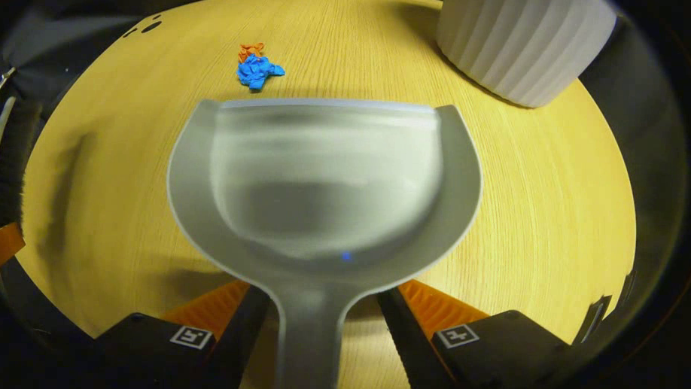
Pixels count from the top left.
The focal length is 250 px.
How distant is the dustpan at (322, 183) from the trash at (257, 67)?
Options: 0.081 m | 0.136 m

0.136 m

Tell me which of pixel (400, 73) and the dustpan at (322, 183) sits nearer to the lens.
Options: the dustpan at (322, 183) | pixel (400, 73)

the dustpan at (322, 183)

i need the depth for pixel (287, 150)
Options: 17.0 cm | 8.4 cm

17.0 cm

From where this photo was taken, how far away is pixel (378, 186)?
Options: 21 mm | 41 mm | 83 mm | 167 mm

167 mm

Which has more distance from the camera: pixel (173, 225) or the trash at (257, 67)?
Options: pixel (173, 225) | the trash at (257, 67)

the trash at (257, 67)

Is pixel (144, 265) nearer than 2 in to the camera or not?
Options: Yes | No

No

